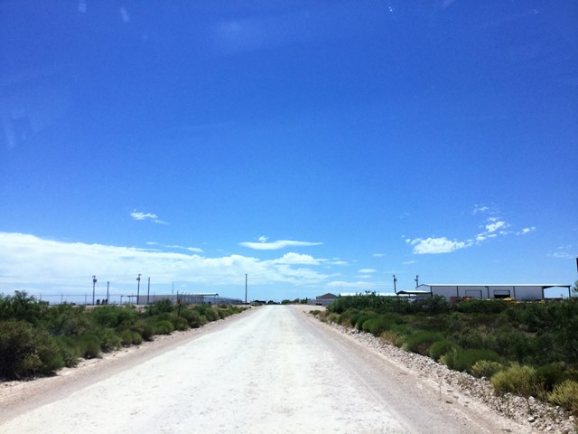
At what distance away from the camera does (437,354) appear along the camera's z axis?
61.0ft

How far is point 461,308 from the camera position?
6662 centimetres

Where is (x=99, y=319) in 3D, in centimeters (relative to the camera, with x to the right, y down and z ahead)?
(-1172, 635, 3020)

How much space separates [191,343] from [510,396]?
1813 centimetres

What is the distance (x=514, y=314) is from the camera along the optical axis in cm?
4675

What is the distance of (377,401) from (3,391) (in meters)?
9.25

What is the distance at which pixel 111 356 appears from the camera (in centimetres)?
2066

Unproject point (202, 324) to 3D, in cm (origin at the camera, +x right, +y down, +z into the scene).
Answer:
(-817, 1014, 4622)

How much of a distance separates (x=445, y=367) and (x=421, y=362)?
6.21ft

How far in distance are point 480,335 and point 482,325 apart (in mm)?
16718

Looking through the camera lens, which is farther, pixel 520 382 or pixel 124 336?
pixel 124 336

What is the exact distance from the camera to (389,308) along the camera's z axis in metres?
60.3

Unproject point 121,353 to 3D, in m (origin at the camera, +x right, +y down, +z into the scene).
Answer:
(-7.61, 6.17, 22.14)

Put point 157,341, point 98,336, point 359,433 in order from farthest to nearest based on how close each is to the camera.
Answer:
point 157,341
point 98,336
point 359,433

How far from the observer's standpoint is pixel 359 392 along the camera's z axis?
38.6 feet

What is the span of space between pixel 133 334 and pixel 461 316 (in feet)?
117

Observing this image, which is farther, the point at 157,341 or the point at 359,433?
the point at 157,341

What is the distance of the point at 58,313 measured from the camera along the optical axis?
26328 millimetres

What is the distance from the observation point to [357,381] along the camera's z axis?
13672mm

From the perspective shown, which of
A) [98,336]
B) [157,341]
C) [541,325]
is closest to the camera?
[541,325]

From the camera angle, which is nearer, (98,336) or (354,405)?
(354,405)

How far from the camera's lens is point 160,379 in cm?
1359

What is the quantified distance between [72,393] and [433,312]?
56.0 metres
